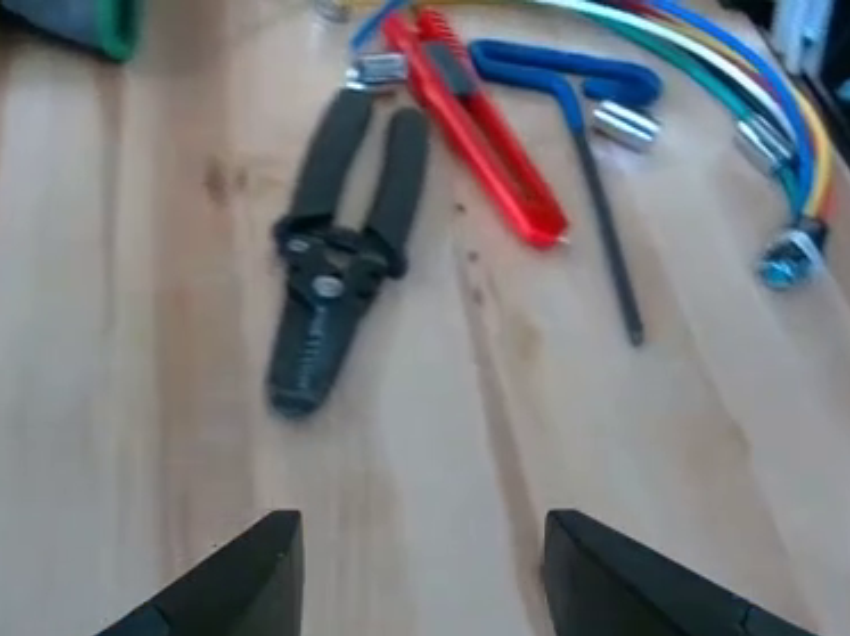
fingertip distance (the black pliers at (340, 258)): 17.7 cm
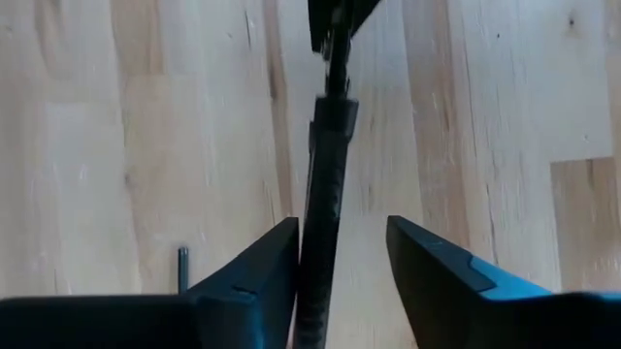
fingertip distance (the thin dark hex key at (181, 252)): 12.3 cm
